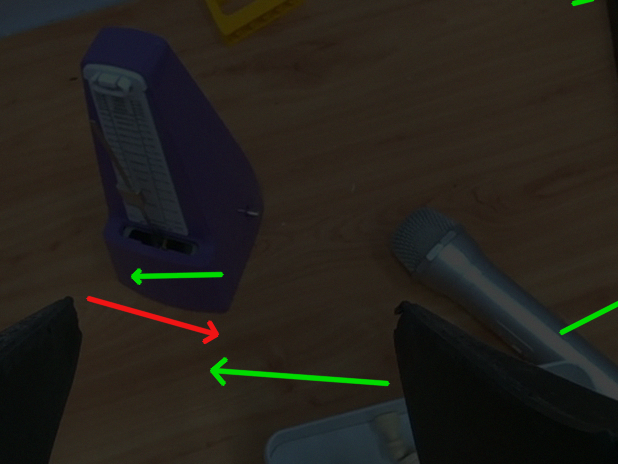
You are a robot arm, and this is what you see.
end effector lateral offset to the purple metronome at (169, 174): Left: 0.040m
